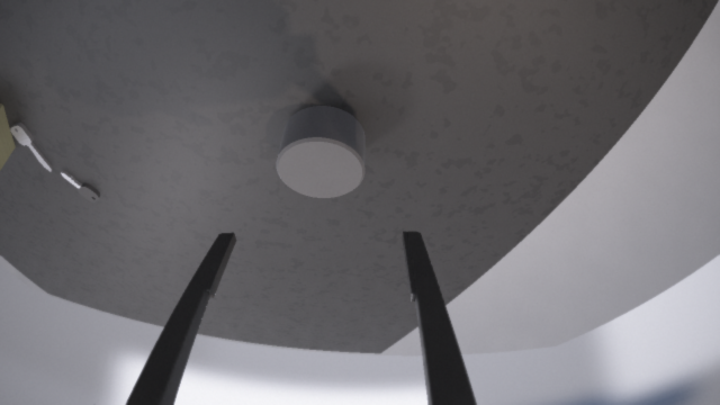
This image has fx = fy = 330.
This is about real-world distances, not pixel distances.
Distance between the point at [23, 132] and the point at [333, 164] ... 22.9 cm
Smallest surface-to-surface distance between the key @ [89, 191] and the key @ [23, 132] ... 1.1 cm
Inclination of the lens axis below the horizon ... 36 degrees
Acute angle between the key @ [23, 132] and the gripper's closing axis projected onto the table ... 87 degrees
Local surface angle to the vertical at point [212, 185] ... 90 degrees
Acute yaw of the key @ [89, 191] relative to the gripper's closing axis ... 65 degrees
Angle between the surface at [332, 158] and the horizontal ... 0 degrees
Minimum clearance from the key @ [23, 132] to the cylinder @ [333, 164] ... 19.8 cm
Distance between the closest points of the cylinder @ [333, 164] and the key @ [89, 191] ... 17.1 cm
